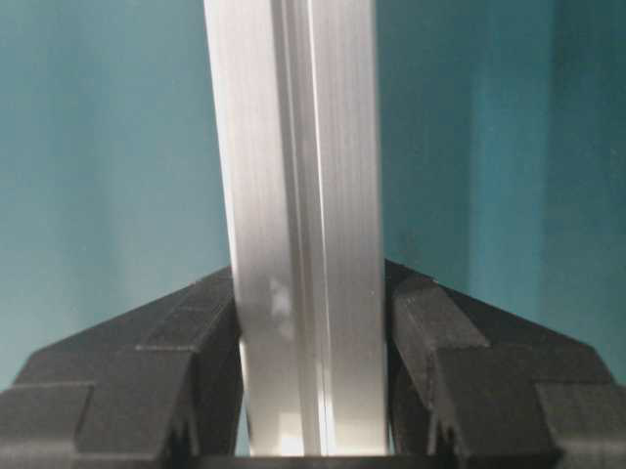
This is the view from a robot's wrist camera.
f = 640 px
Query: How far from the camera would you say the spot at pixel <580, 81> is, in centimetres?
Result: 22.8 cm
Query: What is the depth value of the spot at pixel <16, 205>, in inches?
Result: 9.3 in
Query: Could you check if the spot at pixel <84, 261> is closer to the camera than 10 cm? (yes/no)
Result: No
